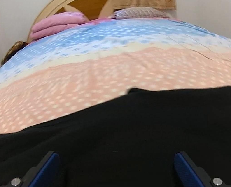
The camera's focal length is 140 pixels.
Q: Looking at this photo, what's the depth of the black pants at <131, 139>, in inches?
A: It's about 4.9 inches away.
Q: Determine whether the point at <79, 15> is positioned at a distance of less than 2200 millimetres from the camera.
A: Yes
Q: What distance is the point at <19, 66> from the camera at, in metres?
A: Depth: 0.509 metres.
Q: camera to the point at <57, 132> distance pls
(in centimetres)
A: About 14.3 centimetres.
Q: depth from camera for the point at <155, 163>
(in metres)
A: About 0.102 metres from the camera.
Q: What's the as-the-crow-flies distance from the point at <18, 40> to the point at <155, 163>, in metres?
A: Straight line: 2.214 metres.
